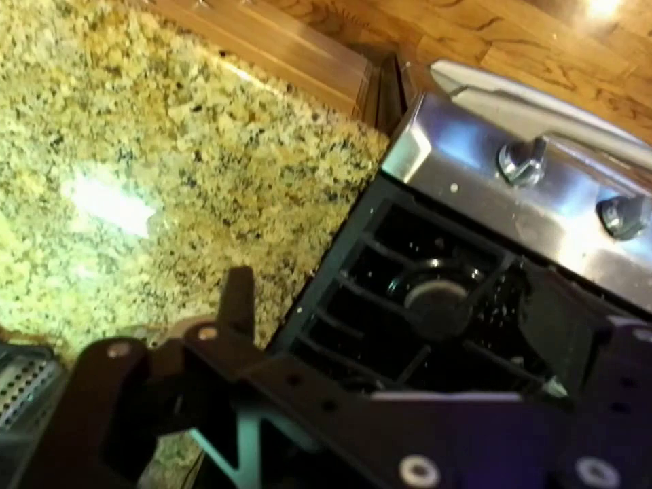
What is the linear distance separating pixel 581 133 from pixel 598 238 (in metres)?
0.13

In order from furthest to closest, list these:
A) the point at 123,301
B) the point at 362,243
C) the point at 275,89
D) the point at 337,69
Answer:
the point at 337,69 > the point at 123,301 > the point at 362,243 > the point at 275,89

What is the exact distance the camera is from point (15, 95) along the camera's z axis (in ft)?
1.82

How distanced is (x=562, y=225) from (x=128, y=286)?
0.53 m

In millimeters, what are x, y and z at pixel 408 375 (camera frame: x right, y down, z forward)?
(104, 167, 644)

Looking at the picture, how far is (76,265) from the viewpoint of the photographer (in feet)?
2.14

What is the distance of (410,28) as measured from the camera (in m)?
1.40

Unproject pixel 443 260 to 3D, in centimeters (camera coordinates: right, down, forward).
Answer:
(13.1, 1.8, 57.1)

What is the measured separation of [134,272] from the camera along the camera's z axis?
0.65m

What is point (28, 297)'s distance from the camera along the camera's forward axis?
0.68m

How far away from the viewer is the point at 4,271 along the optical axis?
2.189 ft

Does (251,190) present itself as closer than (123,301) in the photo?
Yes

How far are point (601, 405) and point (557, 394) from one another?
600 mm

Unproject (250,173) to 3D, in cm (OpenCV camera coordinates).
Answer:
(-8.8, -8.2, 57.2)

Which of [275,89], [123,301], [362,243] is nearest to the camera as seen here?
[275,89]

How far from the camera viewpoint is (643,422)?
8.6cm

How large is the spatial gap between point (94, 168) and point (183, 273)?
0.17m

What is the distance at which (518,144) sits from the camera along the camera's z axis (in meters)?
0.54

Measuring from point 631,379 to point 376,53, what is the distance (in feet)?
4.77

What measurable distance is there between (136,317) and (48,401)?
0.17 metres

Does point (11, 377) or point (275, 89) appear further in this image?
point (11, 377)

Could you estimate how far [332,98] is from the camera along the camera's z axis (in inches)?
25.02

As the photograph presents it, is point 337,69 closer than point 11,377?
No
